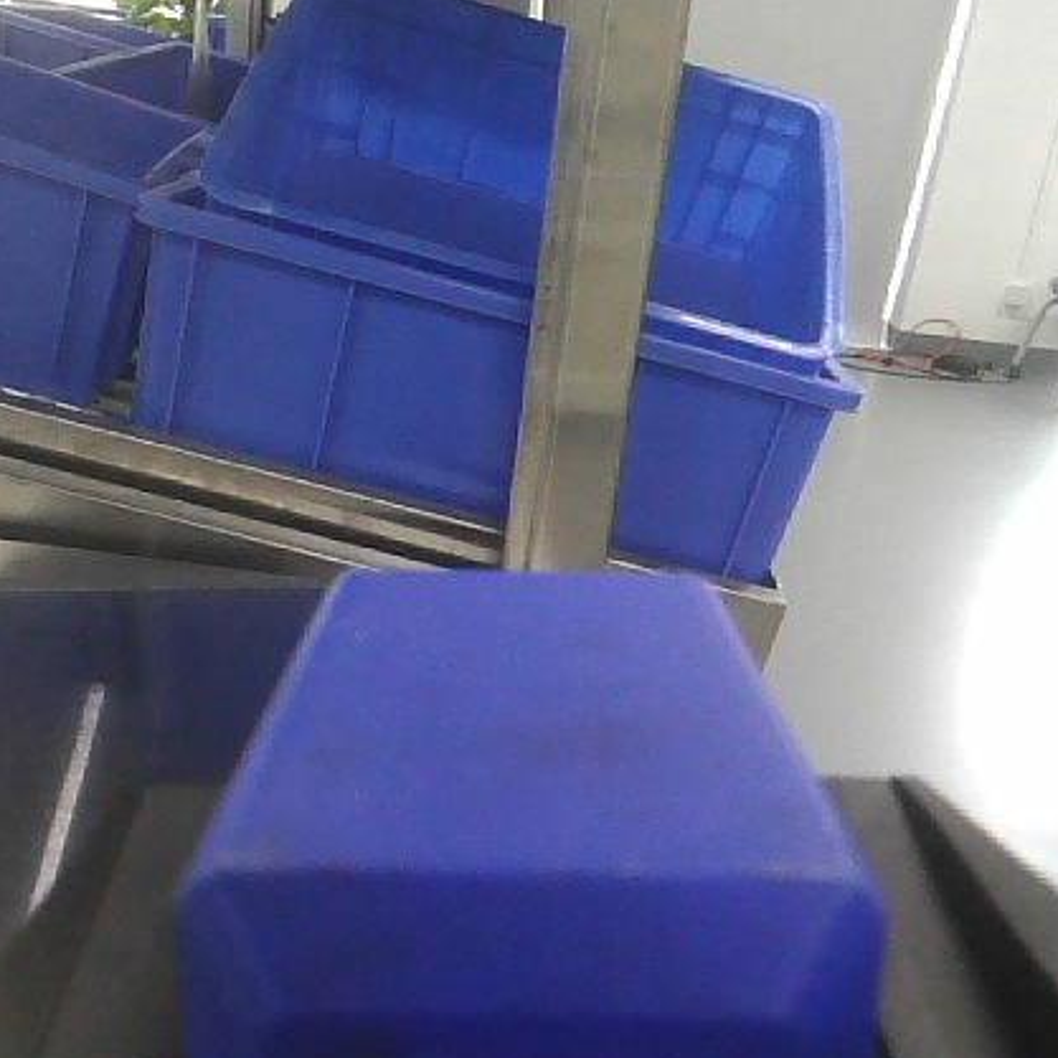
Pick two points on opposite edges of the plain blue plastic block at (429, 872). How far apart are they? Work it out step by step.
True span ~ 3.9 cm
Edges: (191, 872), (866, 872)
Span in pixels = 866 - 191 = 675 px
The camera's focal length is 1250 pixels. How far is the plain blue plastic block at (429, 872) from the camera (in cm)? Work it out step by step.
Distance = focal length * true span / span in pixels = 1250 * 3.9 / 675 = 7.2 cm
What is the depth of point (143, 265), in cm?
88.1
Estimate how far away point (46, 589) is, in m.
0.725
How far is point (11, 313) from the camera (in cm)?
86.9
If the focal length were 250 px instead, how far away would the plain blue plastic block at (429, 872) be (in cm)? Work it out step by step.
Distance = focal length * true span / span in pixels = 250 * 3.9 / 675 = 1.4 cm
